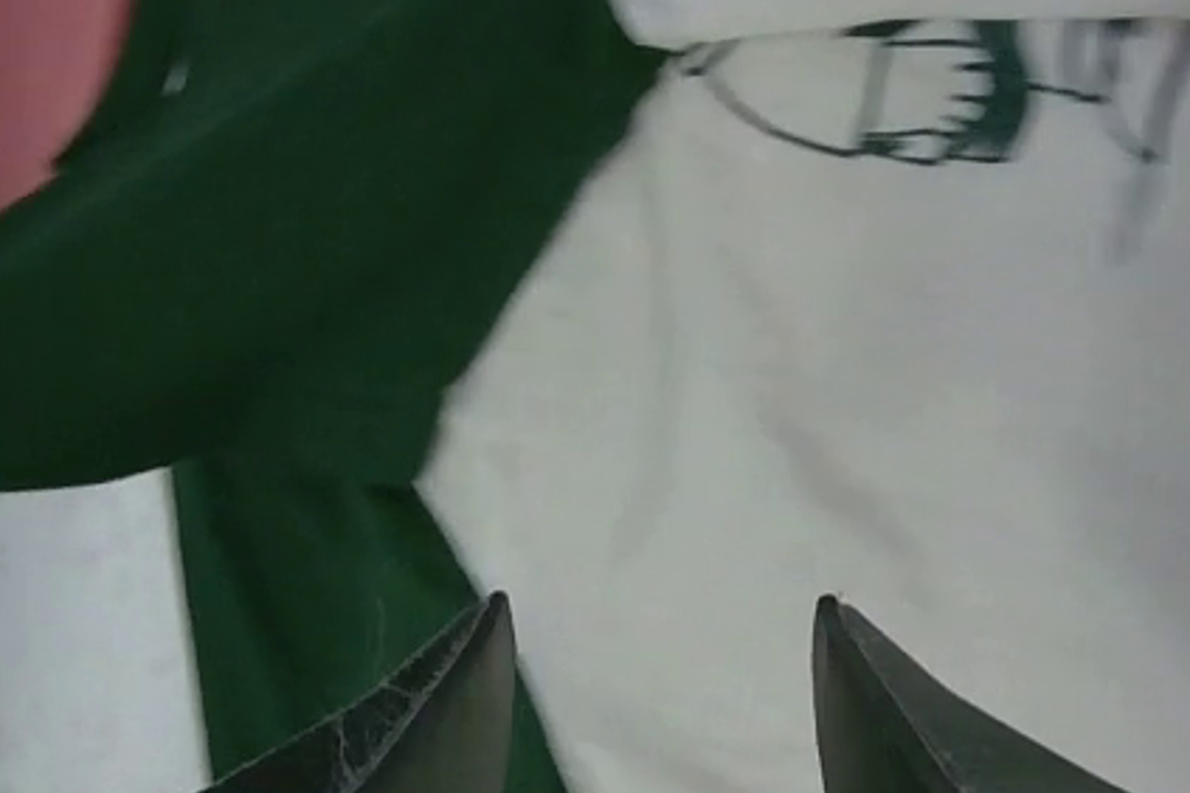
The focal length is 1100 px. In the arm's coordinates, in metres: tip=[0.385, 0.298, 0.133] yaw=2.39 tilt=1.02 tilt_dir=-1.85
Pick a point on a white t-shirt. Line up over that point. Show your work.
White t-shirt: pixel (1115, 352)
Spot straight below the gripper: (978, 566)
Offset right in the picture ≈ 0.030 m
Offset up in the picture ≈ 0.044 m
Picture right, in the arm's axes = (cos(yaw), sin(yaw)) = (cos(2.39), sin(2.39)) = (-0.731, 0.683)
Picture up, in the arm's axes = (-sin(yaw), cos(yaw)) = (-0.683, -0.731)
Move = offset right · picture right + offset up · picture up = 0.030 · (-0.731, 0.683) + 0.044 · (-0.683, -0.731) = (-0.052, -0.012) m
New position = tip + move = (0.385, 0.298) + (-0.052, -0.012) = (0.333, 0.286) m
Distance to move = √((-0.052)² + (-0.012)²) = 0.053 m
Lined up to begin with (within 0.02 m)? 0.053 ≥ 0.02, so no
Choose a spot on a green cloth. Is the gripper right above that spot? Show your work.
Green cloth: pixel (378, 77)
Spot straight below the gripper: (978, 566)
Offset right in the picture ≈ -0.150 m
Offset up in the picture ≈ 0.128 m
Picture right, in the arm's axes = (cos(yaw), sin(yaw)) = (cos(2.39), sin(2.39)) = (-0.731, 0.683)
Picture up, in the arm's axes = (-sin(yaw), cos(yaw)) = (-0.683, -0.731)
Move = offset right · picture right + offset up · picture up = -0.150 · (-0.731, 0.683) + 0.128 · (-0.683, -0.731) = (0.022, -0.196) m
New position = tip + move = (0.385, 0.298) + (0.022, -0.196) = (0.407, 0.102) m
Distance to move = √(0.022² + (-0.196)²) = 0.197 m
Lined up (within 0.02 m)? 0.197 ≥ 0.02, so no
